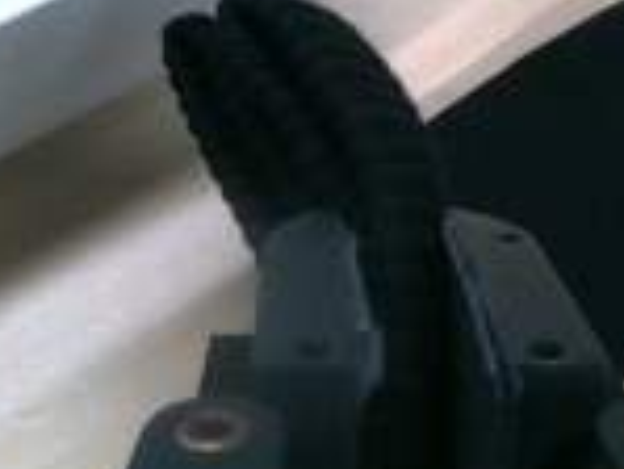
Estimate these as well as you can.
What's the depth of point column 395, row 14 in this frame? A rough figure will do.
24cm
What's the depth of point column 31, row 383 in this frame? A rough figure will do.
19cm
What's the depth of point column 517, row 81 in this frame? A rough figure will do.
24cm
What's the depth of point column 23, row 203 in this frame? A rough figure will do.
20cm
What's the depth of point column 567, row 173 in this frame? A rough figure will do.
23cm
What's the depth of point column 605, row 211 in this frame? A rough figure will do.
23cm
